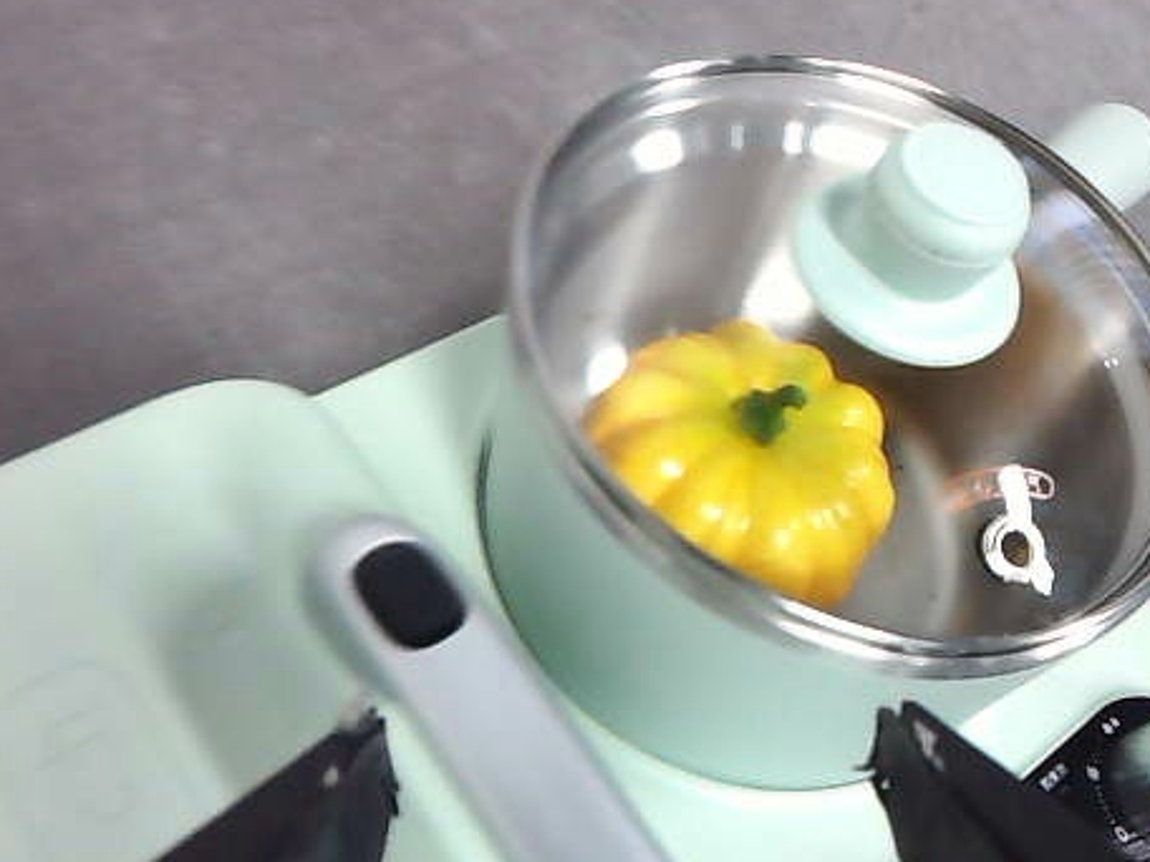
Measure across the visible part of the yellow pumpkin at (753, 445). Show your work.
True size ≈ 7.5 cm
Edge pixels: (631, 358), (881, 536)
Apparent size = √((881 − 631)² + (536 − 358)²) = 307 px
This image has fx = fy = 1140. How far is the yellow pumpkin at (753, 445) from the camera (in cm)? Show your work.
Distance = focal length × true size ÷ apparent size = 1140 × 7.5 ÷ 307 = 27.9 cm
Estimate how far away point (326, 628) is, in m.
0.246
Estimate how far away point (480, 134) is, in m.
0.457
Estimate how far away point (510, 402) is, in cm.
24.7
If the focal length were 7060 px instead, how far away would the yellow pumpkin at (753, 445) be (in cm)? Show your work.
Distance = focal length × true size ÷ apparent size = 7060 × 7.5 ÷ 307 = 172.5 cm
